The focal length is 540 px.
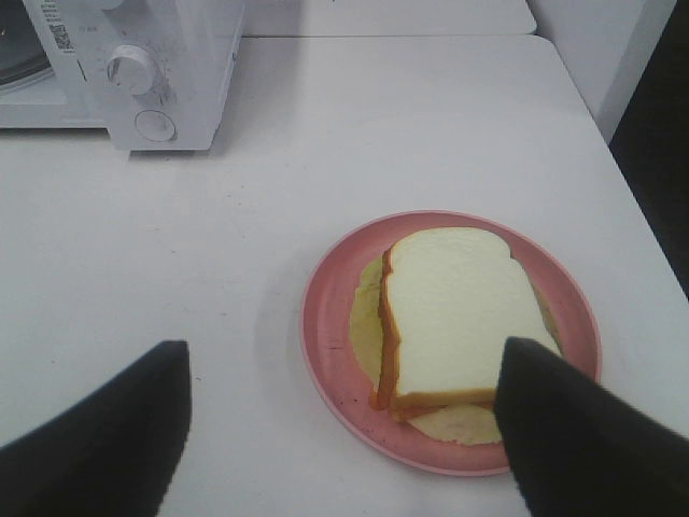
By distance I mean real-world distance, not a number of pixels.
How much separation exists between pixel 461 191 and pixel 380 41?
0.28 m

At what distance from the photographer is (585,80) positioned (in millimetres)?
610

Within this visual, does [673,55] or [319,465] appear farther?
[673,55]

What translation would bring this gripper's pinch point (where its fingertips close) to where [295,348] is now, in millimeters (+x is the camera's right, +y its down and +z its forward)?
(-36, 51, 279)

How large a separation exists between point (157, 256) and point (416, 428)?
10.10 inches

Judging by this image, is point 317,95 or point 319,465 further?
point 317,95

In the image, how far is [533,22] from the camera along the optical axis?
28.63 inches

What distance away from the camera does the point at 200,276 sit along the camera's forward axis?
44.5cm

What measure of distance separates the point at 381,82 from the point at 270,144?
0.17 m

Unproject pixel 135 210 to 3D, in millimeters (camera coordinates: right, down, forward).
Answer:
(-192, -25, 496)

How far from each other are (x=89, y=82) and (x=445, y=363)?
378 millimetres

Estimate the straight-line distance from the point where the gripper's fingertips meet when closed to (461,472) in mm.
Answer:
236

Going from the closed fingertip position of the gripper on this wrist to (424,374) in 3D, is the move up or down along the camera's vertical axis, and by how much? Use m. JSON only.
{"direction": "down", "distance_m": 0.053}

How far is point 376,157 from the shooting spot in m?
0.55

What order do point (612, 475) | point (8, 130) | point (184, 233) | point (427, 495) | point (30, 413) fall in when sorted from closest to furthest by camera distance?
point (612, 475) → point (427, 495) → point (30, 413) → point (184, 233) → point (8, 130)

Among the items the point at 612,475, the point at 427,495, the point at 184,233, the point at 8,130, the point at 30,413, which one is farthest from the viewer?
the point at 8,130

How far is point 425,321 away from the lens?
35.5cm

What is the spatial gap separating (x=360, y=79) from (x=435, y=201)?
0.711 ft

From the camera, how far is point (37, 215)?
0.49 m

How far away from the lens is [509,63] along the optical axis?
0.66m

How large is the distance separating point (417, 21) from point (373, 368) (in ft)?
1.75

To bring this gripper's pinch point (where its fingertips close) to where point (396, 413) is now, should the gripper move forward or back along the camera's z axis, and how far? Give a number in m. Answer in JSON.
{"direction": "forward", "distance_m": 0.217}

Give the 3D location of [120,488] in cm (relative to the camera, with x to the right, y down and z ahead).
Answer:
(-3.5, 3.9, 8.5)

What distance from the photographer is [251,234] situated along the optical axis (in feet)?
1.56

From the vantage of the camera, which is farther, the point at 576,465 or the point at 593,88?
the point at 593,88

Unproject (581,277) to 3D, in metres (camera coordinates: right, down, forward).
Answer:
(0.196, 0.032, 0.444)

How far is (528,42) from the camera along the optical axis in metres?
0.69
